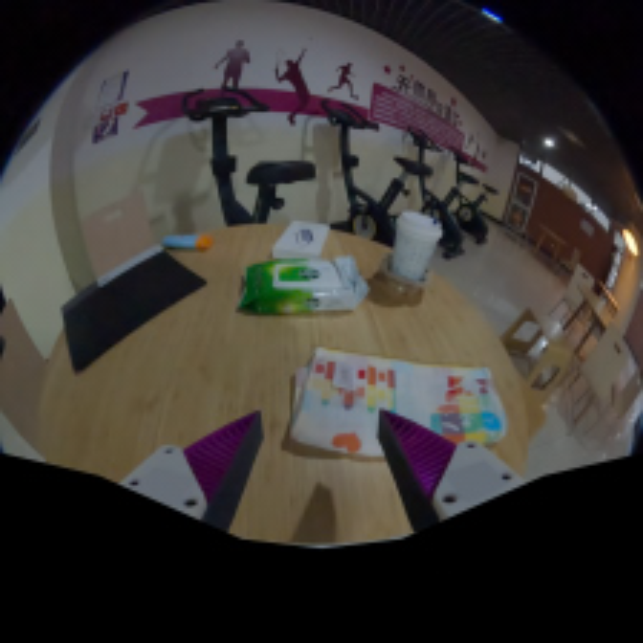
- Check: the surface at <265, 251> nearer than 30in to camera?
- Yes
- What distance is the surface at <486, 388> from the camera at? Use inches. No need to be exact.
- 12in
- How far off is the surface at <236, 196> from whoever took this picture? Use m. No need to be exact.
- 1.87m
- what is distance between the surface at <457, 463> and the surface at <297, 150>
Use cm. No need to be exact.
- 243cm
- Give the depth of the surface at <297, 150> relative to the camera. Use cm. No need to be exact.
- 189cm
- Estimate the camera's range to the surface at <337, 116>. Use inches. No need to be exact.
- 59in
